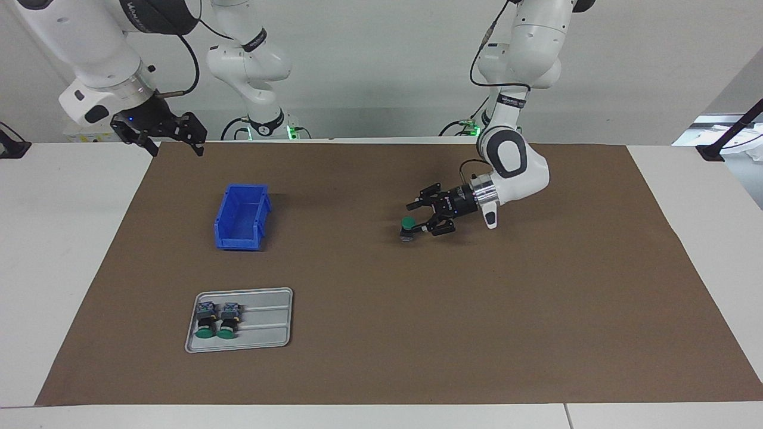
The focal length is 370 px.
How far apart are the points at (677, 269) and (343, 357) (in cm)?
92.1
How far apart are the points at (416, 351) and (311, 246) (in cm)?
39.2
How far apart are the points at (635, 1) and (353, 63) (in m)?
1.194
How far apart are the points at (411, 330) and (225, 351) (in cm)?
43.2
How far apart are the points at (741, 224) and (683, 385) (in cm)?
59.3
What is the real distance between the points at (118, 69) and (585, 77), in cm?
191.6
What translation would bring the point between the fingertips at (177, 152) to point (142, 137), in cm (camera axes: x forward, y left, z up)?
-7.0, 2.5, 1.4
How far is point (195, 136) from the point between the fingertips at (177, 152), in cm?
9.2
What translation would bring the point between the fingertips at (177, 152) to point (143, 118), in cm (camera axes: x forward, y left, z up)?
-13.8, -2.0, 3.2
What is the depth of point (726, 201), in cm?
114.2
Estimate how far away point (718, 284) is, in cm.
96.9
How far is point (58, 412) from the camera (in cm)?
76.2
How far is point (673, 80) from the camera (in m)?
1.830
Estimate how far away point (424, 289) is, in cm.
94.0
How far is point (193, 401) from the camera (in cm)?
77.9
